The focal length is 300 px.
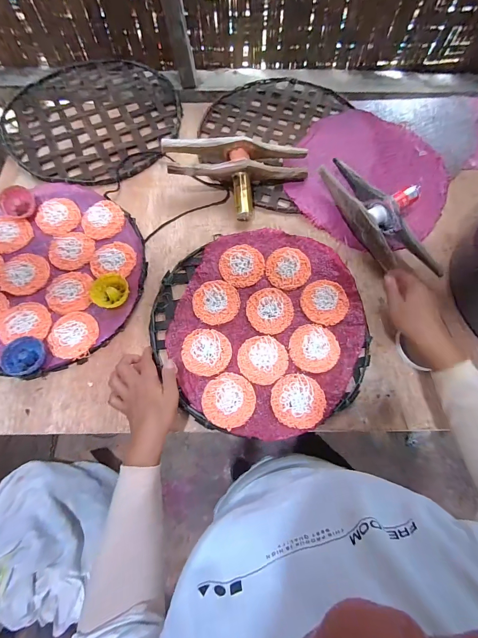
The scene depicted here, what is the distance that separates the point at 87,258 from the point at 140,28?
63.3 cm

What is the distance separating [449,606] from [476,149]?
0.86 metres

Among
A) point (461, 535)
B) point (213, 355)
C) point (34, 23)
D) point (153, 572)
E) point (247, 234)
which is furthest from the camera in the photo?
point (34, 23)

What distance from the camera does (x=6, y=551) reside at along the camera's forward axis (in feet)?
2.75

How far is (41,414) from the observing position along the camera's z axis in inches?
18.28

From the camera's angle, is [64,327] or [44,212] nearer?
[64,327]

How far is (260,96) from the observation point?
725 millimetres

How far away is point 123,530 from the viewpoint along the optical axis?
35.4 cm

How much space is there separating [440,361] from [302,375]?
0.606 ft

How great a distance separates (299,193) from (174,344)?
388 mm

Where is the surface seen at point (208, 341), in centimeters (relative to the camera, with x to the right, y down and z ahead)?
(-4.9, 3.6, 49.3)

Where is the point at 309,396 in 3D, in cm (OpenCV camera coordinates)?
(10.8, 11.8, 46.3)

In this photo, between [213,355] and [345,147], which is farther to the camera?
[345,147]

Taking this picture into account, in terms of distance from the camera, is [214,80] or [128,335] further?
[214,80]

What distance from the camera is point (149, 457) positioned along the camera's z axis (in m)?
0.38

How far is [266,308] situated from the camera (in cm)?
51.9

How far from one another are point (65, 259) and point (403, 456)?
1.42 meters

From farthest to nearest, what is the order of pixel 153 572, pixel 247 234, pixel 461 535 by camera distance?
1. pixel 247 234
2. pixel 153 572
3. pixel 461 535

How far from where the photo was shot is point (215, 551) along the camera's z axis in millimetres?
281

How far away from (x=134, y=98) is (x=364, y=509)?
3.009ft

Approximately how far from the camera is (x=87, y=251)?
1.814ft

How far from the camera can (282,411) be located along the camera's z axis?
0.45 m

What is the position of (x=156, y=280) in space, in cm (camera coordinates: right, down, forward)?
(-14.9, -6.9, 54.5)
